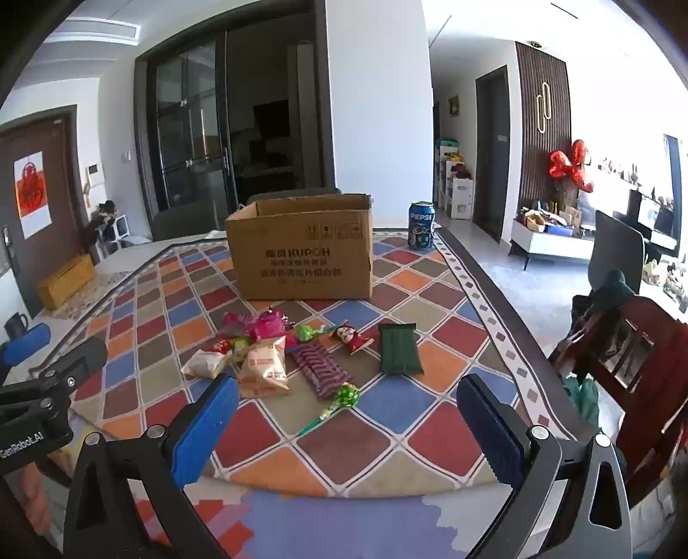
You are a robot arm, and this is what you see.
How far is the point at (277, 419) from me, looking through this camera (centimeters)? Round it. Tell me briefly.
About 25 centimeters from the camera.
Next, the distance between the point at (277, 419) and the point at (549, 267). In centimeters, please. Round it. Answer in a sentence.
The distance is about 284 centimeters.
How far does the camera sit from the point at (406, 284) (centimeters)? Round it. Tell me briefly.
Around 48 centimeters.
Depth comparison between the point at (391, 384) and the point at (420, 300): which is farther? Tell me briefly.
The point at (420, 300), I'd say.
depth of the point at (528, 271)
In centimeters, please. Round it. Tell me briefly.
203 centimeters, roughly.
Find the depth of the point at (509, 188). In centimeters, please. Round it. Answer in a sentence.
The point at (509, 188) sits about 223 centimeters away.
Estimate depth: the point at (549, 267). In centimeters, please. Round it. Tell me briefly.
Close to 210 centimeters.
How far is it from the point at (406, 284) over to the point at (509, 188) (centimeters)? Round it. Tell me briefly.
About 260 centimeters apart.
